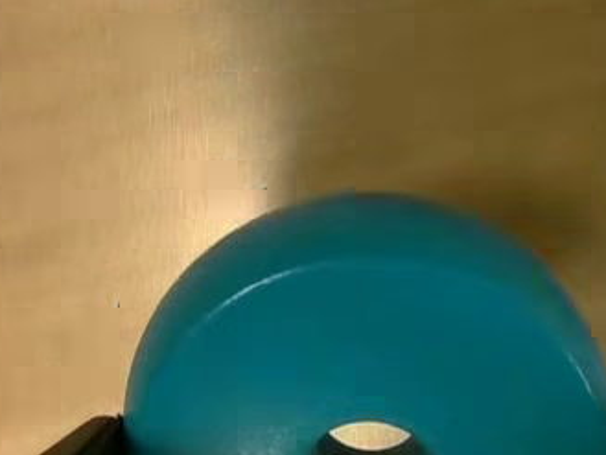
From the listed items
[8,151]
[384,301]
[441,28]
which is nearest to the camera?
[384,301]

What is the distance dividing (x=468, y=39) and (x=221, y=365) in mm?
74

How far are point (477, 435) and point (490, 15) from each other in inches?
2.89

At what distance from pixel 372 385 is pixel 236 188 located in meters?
0.07

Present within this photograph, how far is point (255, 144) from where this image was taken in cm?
13.4

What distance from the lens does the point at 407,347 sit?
74mm

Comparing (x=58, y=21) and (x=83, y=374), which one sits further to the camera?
(x=83, y=374)

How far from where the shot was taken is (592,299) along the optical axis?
5.27 inches

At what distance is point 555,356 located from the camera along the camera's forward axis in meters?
0.07

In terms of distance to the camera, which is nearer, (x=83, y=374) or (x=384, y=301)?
(x=384, y=301)

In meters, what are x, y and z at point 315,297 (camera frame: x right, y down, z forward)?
(0.001, 0.007, 0.075)

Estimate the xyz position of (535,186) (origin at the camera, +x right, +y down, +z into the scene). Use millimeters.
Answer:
(42, -7, 128)

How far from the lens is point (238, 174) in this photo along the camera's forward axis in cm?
13.6

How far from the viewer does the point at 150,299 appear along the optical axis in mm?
148

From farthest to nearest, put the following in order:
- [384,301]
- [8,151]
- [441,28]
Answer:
1. [8,151]
2. [441,28]
3. [384,301]

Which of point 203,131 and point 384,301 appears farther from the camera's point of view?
point 203,131

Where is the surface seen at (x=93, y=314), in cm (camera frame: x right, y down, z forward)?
(-4.3, 1.8, 15.2)

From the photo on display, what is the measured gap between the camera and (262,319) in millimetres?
76

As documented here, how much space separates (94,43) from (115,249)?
4.0 cm

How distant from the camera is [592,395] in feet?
0.24

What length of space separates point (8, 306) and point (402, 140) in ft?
0.29

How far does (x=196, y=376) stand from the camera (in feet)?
0.26
